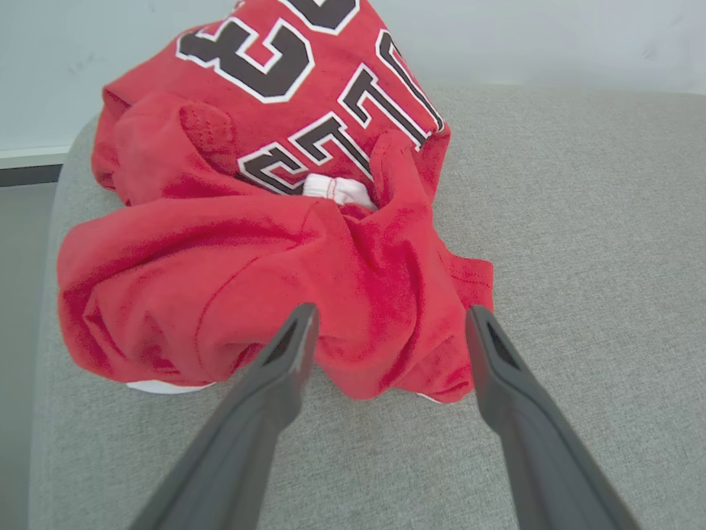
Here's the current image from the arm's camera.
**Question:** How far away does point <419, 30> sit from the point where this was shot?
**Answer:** 20.6 in

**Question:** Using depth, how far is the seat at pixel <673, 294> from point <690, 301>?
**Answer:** 0.6 in

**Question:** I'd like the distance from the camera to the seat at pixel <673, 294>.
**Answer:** 9.6 in

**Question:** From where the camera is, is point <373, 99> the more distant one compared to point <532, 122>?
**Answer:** no

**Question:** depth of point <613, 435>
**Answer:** 7.7 in

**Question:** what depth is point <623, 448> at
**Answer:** 7.6 in

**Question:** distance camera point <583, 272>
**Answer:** 9.5 in

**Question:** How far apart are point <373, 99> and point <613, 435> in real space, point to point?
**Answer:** 9.2 in

